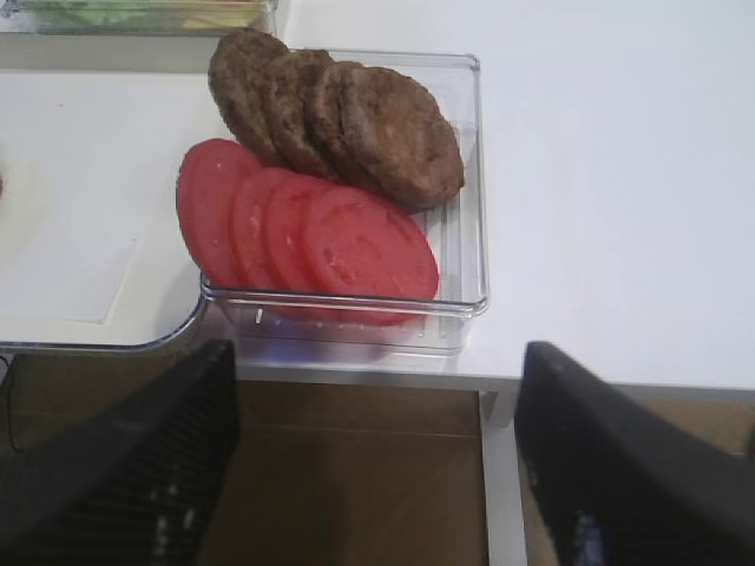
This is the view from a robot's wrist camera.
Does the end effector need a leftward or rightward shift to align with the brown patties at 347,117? From what I can see, left.
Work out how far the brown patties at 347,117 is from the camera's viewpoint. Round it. Depth: 30 centimeters.
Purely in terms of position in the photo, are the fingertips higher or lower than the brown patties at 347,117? The fingertips are lower in the photo.
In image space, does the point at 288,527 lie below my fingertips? Yes.
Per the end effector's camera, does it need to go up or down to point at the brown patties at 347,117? Up from the camera's view.
